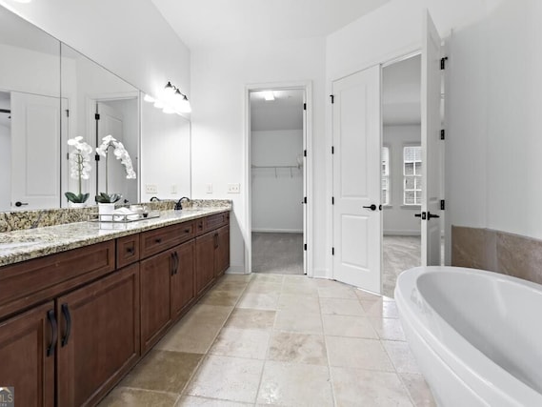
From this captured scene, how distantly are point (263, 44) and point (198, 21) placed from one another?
81 cm

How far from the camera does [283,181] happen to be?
6.87 meters

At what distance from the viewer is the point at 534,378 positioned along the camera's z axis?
1.17 metres

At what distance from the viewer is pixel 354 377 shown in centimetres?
154

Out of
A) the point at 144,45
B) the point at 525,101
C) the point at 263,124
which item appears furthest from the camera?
the point at 263,124

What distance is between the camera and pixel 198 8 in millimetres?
2717

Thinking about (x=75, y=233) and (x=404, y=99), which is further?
(x=404, y=99)

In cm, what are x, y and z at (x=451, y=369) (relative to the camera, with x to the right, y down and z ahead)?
(47, 44, 75)

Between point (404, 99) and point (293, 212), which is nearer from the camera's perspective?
point (404, 99)

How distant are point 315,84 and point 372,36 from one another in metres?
0.74

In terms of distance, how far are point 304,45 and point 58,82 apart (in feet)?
8.79

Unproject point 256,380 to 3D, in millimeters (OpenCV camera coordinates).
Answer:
(-81, 960, 1484)

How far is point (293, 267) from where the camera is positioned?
3.75 meters

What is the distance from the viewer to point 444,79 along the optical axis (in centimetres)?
226

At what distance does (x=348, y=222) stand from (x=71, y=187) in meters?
2.56

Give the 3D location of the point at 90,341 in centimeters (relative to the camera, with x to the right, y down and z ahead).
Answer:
(-77, 59, 113)

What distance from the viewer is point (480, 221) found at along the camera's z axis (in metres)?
2.02

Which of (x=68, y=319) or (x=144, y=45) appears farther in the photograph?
(x=144, y=45)

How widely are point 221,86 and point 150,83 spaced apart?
100 cm

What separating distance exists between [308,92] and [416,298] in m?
2.75

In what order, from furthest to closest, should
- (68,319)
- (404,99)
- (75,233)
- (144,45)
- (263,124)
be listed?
(263,124) → (404,99) → (144,45) → (75,233) → (68,319)

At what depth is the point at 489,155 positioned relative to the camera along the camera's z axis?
1961mm

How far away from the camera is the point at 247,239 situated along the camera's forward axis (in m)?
3.44
